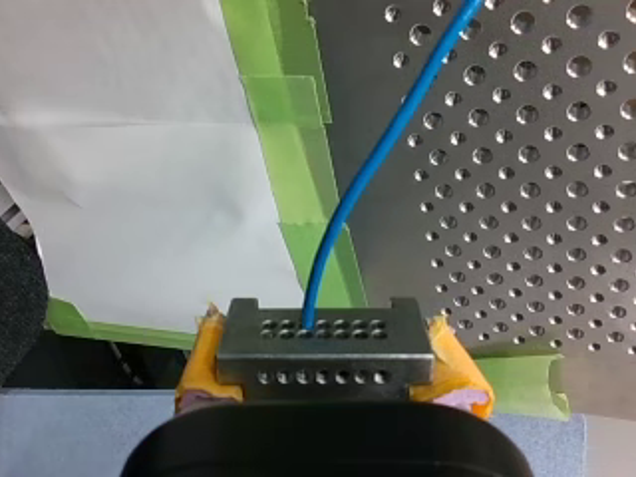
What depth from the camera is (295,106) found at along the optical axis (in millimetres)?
296

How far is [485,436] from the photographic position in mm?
81

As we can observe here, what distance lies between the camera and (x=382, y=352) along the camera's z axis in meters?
0.114

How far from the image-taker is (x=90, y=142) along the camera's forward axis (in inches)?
15.08

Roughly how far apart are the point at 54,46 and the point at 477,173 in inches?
9.52

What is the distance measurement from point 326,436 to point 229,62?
24.4 centimetres

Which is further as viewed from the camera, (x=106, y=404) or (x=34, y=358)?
(x=34, y=358)

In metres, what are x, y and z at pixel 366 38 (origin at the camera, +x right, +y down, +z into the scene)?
(0.021, -0.086, 0.260)

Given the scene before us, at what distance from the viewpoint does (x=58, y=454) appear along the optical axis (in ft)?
1.806

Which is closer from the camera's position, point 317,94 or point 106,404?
point 317,94

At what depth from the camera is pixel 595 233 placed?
0.943 ft

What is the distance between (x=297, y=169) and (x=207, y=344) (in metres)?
0.210

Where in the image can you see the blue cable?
(366, 179)

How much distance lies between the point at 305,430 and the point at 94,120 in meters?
0.330

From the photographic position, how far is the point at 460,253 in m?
0.326

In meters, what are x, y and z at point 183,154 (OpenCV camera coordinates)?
(-0.078, -0.049, 0.349)

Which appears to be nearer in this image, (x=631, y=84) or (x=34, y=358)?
(x=631, y=84)

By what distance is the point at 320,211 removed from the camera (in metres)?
0.337
